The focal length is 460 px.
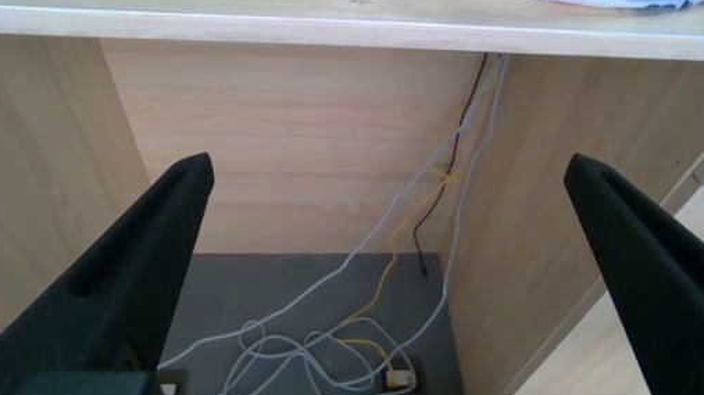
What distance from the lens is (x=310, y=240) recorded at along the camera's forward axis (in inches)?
47.83

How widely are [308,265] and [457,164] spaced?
0.47m

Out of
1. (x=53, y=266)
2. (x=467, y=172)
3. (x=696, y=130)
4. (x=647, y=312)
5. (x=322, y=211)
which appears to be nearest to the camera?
(x=647, y=312)

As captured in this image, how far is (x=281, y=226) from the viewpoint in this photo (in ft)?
3.83

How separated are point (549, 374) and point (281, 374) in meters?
0.58

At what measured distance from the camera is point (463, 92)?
2.927 ft

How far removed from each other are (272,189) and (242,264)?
262 mm

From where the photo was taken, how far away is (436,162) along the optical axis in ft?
3.32

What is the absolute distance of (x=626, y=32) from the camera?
29.8 centimetres

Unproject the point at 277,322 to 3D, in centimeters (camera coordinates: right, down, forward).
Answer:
(-18.1, 30.1, 112.6)

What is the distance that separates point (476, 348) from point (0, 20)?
95.2cm

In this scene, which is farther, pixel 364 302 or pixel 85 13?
pixel 364 302

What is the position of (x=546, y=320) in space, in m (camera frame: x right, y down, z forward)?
(0.293, 0.186, 0.697)

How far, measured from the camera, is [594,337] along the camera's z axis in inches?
25.55

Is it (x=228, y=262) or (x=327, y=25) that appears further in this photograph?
(x=228, y=262)

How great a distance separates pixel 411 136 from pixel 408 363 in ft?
1.72

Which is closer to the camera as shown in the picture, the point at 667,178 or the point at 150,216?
the point at 150,216

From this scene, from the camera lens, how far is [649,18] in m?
0.32

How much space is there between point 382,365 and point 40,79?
862 millimetres

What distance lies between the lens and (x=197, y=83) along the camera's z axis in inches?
33.81

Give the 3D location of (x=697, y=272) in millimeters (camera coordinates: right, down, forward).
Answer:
(68, 15, 90)

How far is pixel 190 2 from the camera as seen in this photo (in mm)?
288

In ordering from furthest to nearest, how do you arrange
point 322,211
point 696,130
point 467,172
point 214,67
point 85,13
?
point 322,211, point 467,172, point 214,67, point 696,130, point 85,13
